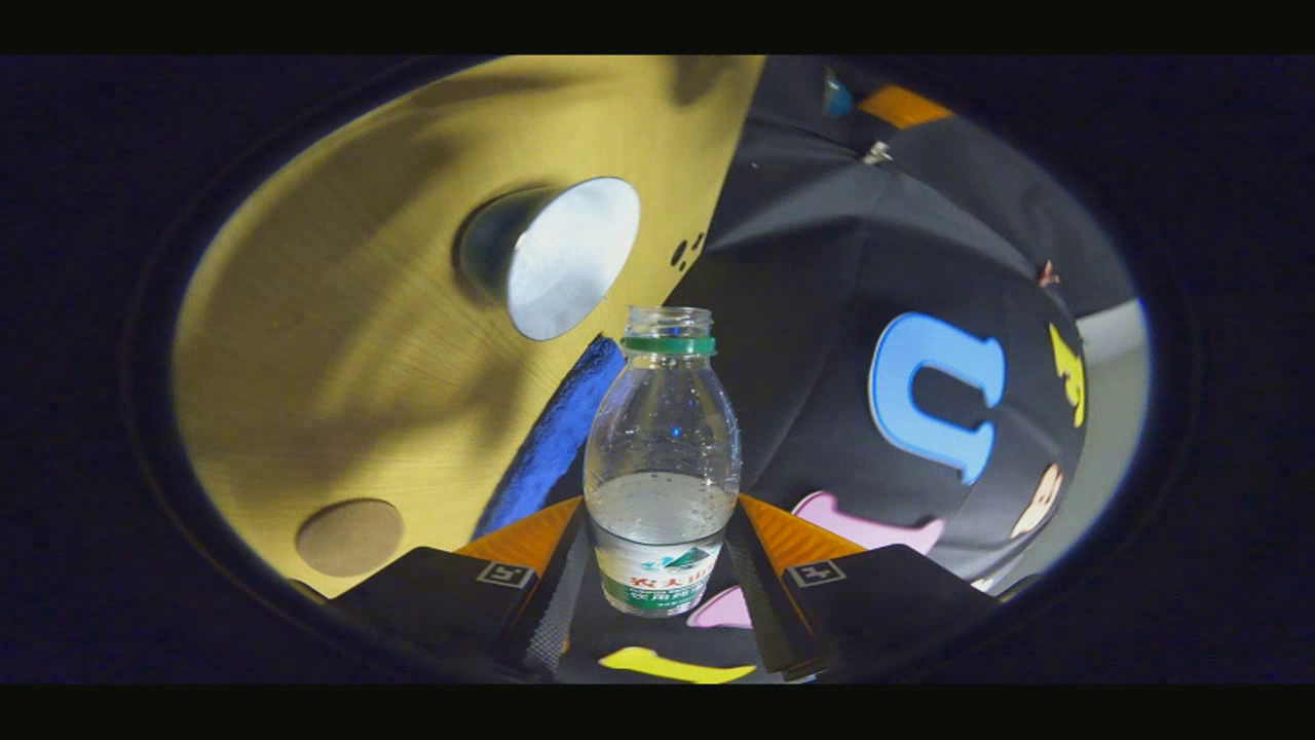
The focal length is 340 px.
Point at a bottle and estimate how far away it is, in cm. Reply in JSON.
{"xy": [664, 433], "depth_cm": 11.0}
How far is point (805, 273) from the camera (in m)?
0.59
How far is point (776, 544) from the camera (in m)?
0.10
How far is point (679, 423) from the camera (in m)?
0.11
